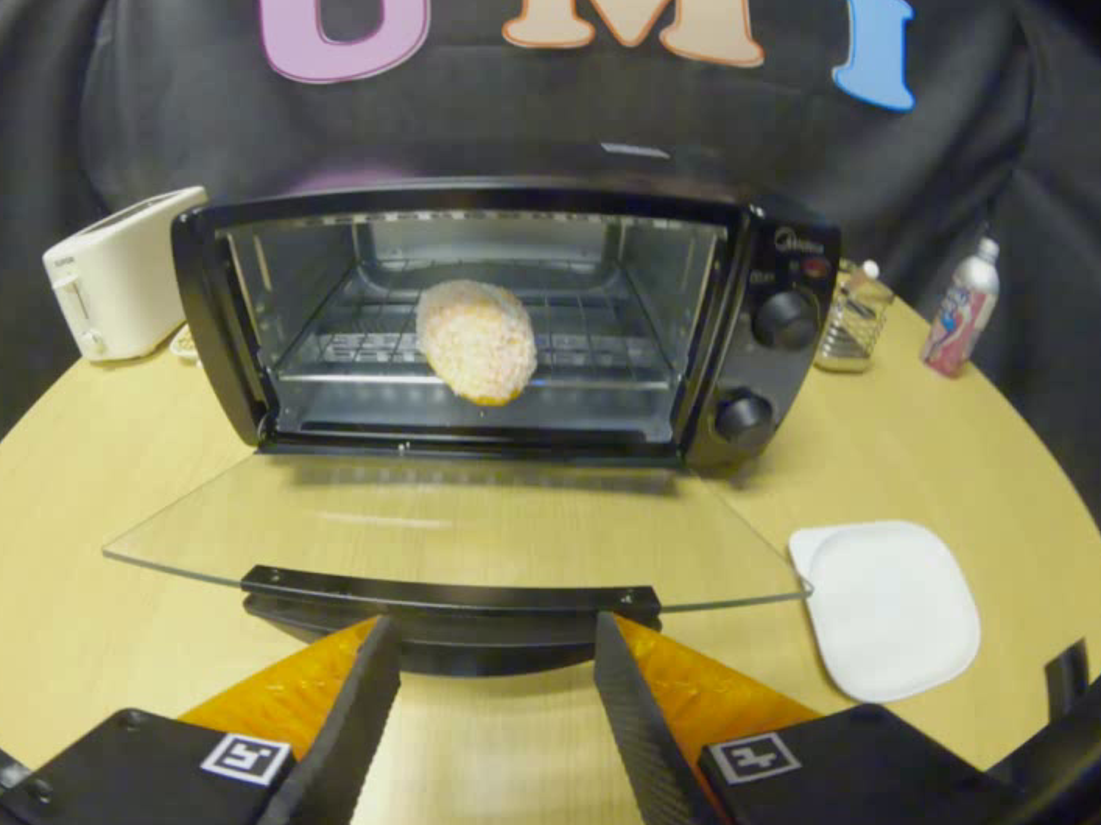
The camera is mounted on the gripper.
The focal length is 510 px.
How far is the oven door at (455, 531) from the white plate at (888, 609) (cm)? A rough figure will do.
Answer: 27 centimetres
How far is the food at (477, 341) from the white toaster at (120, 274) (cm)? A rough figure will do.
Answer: 40 centimetres
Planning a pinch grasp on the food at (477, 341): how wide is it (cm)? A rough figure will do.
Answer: 6 centimetres
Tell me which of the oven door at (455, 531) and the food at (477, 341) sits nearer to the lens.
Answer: the food
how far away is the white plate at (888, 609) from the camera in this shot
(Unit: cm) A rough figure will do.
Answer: 22 centimetres
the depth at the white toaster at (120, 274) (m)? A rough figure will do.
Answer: 0.36 metres
